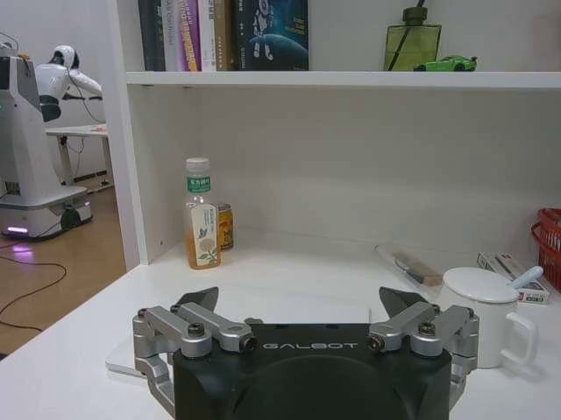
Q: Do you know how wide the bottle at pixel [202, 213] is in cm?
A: 5.8 cm
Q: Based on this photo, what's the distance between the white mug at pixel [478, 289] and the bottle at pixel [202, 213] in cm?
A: 43.4 cm
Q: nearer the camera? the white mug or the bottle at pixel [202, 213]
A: The white mug
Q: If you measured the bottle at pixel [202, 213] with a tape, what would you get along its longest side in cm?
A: 20.5 cm
